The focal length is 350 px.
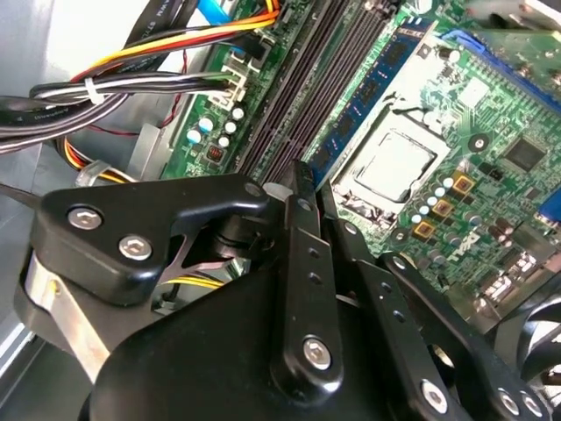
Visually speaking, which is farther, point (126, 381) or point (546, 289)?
point (546, 289)

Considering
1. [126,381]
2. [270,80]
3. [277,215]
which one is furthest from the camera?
[270,80]

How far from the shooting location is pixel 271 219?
0.117 m

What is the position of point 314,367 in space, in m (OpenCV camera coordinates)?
(0.006, 0.029, 0.062)

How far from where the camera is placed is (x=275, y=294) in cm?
8.6

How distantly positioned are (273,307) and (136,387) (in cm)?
3.6

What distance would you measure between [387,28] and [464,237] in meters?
0.145

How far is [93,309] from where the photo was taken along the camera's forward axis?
0.225 feet

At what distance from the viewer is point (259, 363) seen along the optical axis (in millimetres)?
67

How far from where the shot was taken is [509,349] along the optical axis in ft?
0.641

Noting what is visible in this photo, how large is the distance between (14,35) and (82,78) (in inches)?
3.86

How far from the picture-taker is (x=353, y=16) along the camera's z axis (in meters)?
0.165

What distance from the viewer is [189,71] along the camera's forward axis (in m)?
0.186

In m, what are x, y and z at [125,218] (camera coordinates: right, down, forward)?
(-0.035, 0.003, 0.079)

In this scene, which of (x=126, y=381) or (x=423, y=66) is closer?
(x=126, y=381)

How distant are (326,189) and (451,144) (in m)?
0.096

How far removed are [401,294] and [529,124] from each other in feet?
0.544

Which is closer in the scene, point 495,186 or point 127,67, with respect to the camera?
point 127,67

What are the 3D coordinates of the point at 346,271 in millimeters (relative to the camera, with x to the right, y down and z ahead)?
(21, 20, 107)

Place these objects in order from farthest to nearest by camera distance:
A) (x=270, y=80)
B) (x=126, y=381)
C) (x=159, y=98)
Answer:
1. (x=159, y=98)
2. (x=270, y=80)
3. (x=126, y=381)

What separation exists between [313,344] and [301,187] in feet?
0.276

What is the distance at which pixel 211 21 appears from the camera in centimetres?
13.6

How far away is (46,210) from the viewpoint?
0.070 metres
